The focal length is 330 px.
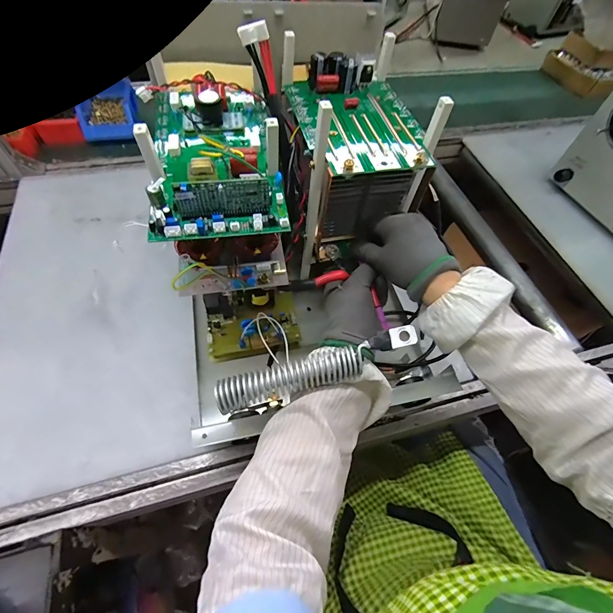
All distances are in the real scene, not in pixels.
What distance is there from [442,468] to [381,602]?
0.240 m

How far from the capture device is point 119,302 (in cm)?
52.9

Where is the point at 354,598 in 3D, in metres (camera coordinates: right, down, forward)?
(0.059, 0.357, 0.402)

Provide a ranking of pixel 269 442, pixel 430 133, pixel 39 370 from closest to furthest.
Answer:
pixel 269 442 → pixel 430 133 → pixel 39 370

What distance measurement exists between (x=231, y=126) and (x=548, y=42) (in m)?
1.557

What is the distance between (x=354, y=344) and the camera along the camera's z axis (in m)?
0.356

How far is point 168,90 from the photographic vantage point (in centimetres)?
37.8

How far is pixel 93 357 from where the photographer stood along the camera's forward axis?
484 millimetres

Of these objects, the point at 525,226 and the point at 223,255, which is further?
the point at 525,226

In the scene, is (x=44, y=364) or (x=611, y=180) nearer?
(x=44, y=364)

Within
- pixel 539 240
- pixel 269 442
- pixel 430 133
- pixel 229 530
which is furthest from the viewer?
pixel 539 240

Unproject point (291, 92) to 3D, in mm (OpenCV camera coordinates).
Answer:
(-19, -273, 419)

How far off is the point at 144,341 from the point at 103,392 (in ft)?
0.286

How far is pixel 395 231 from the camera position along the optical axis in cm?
37.8

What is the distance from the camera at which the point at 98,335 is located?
502 millimetres

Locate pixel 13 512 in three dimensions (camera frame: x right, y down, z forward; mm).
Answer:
(-332, 233, 372)

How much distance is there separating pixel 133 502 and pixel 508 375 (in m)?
0.431

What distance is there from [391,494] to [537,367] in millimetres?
358

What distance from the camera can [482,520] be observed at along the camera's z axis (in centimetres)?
47.3

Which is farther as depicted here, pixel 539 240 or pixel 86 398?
pixel 539 240

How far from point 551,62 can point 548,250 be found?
82.4 cm

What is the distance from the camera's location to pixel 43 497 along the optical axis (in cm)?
38.0

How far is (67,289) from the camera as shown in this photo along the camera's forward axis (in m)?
0.532
